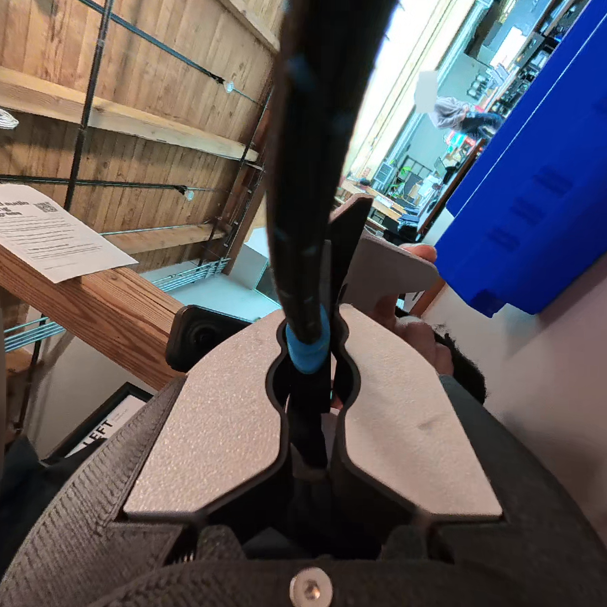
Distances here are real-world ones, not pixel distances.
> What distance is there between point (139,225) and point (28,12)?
222.2 cm
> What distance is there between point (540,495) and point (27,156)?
365.7 cm
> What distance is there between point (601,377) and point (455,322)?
31.2 cm
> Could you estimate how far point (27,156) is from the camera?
287.6 cm
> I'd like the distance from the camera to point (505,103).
496.5 cm
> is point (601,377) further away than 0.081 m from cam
yes
